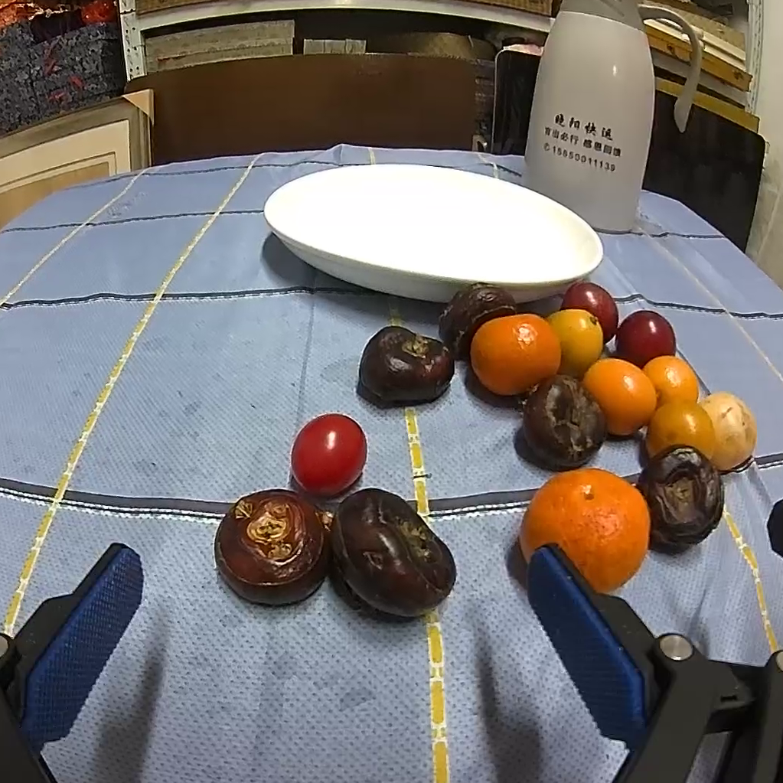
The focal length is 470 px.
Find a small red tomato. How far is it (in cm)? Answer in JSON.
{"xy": [330, 447], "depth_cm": 17.4}
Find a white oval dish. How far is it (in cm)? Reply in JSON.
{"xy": [419, 233], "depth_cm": 36.3}
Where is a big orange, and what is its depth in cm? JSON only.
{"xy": [589, 513], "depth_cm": 13.1}
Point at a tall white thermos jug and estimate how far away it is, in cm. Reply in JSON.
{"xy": [593, 102], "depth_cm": 32.8}
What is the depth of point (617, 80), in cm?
30.5
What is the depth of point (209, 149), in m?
1.034
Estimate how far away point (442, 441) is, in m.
0.204
